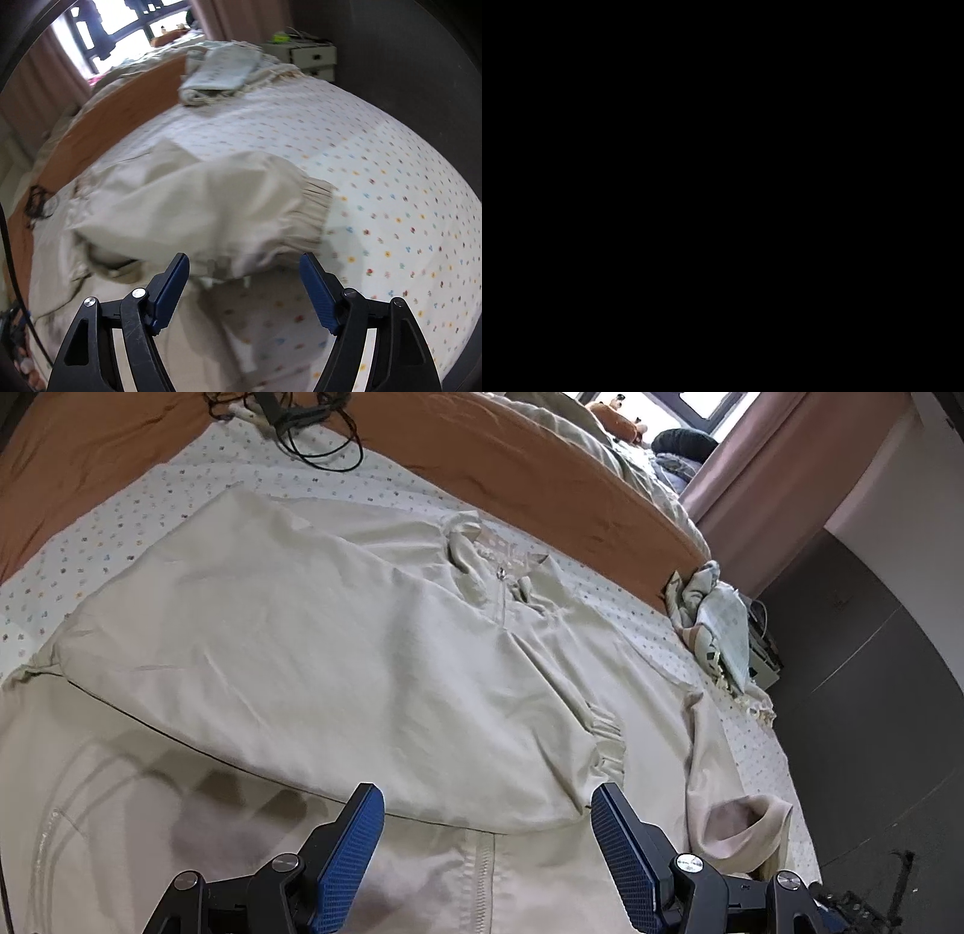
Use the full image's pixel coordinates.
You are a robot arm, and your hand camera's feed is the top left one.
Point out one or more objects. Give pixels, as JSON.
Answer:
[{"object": "ribbed cuff", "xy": [313, 209]}]

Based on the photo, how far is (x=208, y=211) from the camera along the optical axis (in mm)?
168

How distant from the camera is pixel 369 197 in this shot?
19.2 cm

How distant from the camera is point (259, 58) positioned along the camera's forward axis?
0.500 m

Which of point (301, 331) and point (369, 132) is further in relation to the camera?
point (369, 132)

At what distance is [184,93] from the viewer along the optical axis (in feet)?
1.350

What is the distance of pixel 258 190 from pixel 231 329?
0.140 m

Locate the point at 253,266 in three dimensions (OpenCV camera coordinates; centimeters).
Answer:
(0.8, 5.0, 15.3)

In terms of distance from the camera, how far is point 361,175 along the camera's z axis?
211mm

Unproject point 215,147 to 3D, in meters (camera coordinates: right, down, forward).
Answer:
(-0.049, -0.104, 0.310)

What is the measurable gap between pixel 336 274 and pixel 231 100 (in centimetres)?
42.2

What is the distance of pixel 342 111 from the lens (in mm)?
298

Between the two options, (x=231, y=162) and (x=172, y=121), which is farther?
(x=172, y=121)

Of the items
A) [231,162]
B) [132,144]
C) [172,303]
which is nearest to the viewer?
[172,303]

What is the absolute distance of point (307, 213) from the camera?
0.531 feet

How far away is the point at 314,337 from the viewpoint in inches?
5.17

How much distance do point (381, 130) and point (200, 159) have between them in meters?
0.335

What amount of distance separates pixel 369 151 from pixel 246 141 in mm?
202
